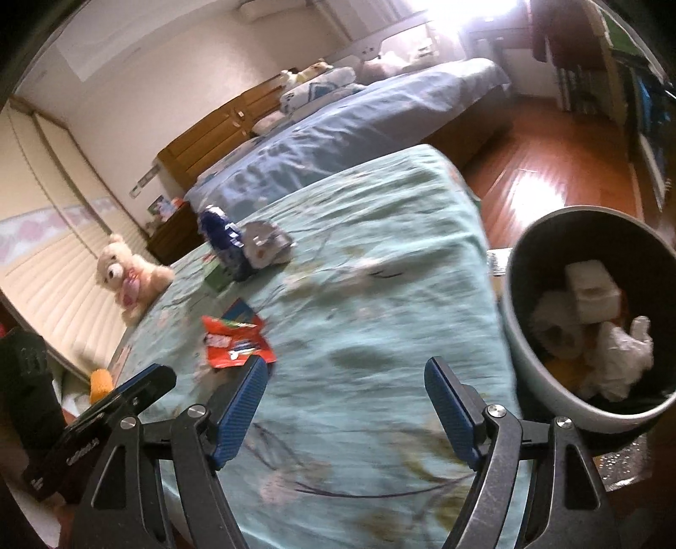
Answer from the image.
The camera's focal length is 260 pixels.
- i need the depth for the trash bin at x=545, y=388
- Approximately 110 mm.
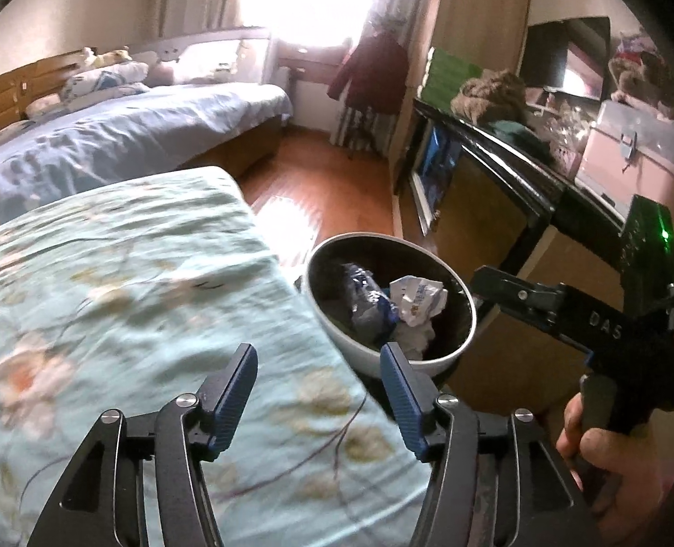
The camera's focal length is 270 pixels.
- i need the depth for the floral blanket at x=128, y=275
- Approximately 200 mm.
